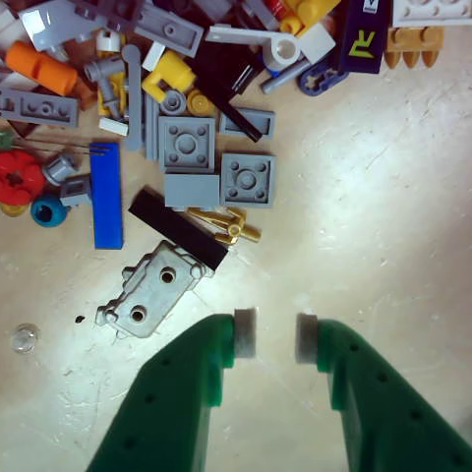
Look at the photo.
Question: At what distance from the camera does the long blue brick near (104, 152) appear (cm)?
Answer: I'd say 15.7 cm.

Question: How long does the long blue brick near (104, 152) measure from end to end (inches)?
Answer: It's about 2.0 in long.

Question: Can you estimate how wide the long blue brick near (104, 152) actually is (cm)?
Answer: I'd say 1.3 cm.

